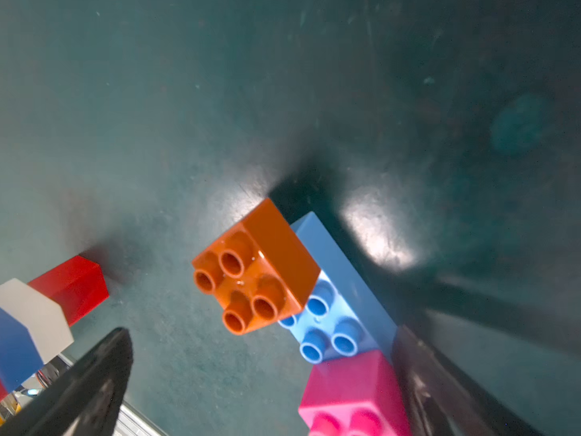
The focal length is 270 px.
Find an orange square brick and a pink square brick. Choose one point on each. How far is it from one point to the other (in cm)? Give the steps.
Orange square brick: pixel (256, 269), depth ≈ 8.5 cm
Pink square brick: pixel (351, 403), depth ≈ 8.5 cm
Difference across the image ≈ 5.0 cm
Depth difference = 8.5 - 8.5 = 0.0 cm
Distance = sqrt(difference across the image^2 + depth difference^2) = sqrt(5.0^2 + 0.0^2) = 5.0 cm
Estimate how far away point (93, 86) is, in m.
0.155
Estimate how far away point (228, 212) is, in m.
0.135
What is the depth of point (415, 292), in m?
0.103
